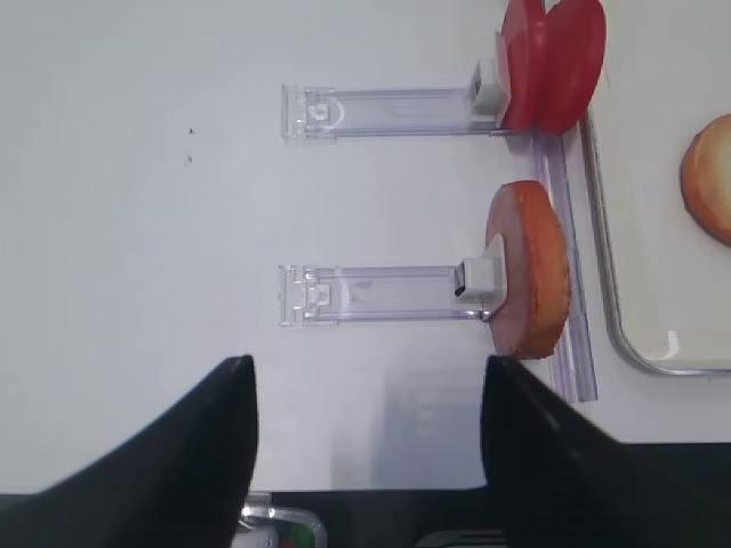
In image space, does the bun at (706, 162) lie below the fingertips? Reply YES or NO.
NO.

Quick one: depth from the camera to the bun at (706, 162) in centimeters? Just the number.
35.5

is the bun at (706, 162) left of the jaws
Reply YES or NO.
NO.

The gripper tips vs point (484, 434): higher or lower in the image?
Higher.

